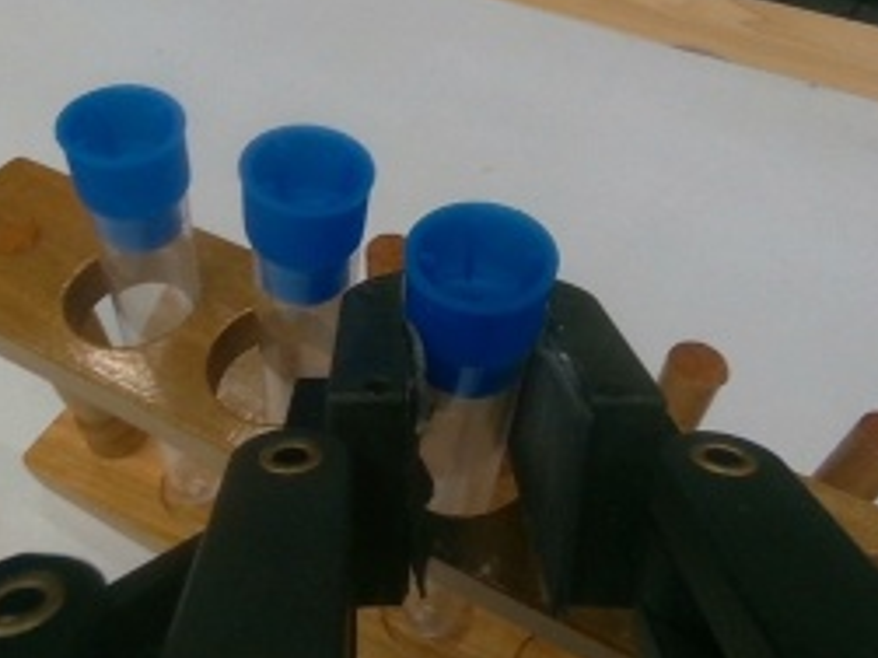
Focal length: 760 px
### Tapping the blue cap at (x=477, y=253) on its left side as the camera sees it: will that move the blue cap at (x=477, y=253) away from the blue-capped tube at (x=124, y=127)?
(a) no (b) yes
b

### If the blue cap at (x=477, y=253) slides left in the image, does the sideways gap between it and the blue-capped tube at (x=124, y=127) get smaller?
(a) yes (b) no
a

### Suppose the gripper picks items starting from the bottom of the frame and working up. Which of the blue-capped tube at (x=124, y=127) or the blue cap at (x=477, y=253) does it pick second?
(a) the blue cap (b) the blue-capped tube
b

